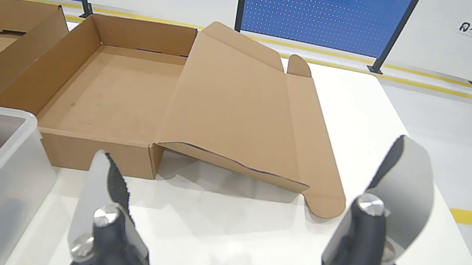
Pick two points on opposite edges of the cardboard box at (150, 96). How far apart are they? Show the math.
Physical size: about 47.7 cm
Endpoints: (23, 72), (326, 130)
Size in pixels = sqrt((326 - 23)^2 + (130 - 72)^2) = 309 px
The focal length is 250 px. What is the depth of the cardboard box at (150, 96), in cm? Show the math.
Distance = focal length * physical size / size in pixels = 250 * 47.7 / 309 = 38.6 cm
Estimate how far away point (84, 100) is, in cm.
39.2
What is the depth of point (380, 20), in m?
2.134
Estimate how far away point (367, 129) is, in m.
0.454
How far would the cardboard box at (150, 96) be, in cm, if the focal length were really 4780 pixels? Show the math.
Distance = focal length * physical size / size in pixels = 4780 * 47.7 / 309 = 737.9 cm
